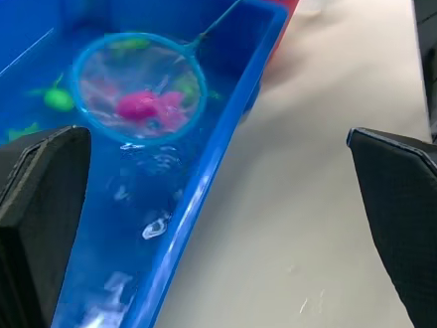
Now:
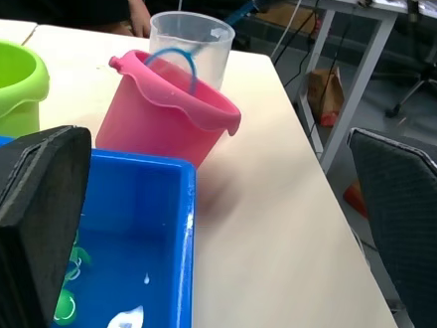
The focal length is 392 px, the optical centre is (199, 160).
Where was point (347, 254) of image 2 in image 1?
out of view
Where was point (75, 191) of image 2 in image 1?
on the gripper
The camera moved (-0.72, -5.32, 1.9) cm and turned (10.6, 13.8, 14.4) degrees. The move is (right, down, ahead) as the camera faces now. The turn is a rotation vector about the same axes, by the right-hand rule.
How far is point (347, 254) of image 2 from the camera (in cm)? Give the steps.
Match in image 1: out of view, so can't triangulate
Depth by eye ≈ 34.0 cm
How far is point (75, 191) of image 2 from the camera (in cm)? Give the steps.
Match in image 1: it moves with the camera, so can't triangulate
Depth by eye ≈ 8.8 cm
